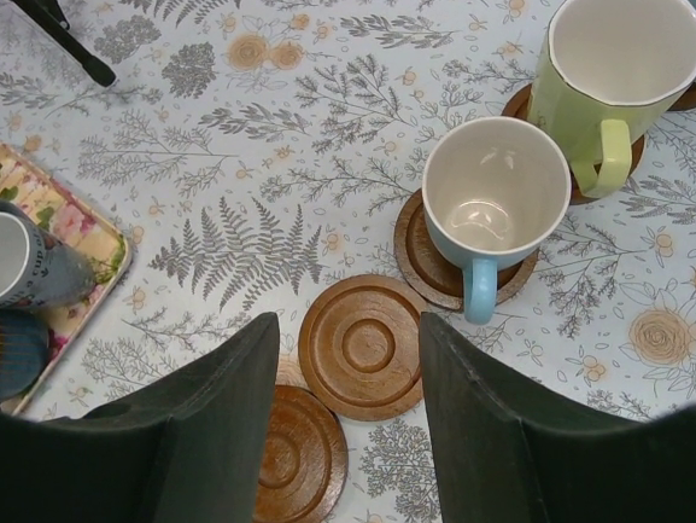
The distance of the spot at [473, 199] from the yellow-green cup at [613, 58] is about 5.0 inches.
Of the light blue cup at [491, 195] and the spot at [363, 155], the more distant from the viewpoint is the spot at [363, 155].
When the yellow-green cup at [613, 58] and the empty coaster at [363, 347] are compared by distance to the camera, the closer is the yellow-green cup.
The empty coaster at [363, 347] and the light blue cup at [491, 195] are 5.9 inches apart.
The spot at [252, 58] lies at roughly 17.9 inches from the camera.
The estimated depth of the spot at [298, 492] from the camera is 13.5 inches.
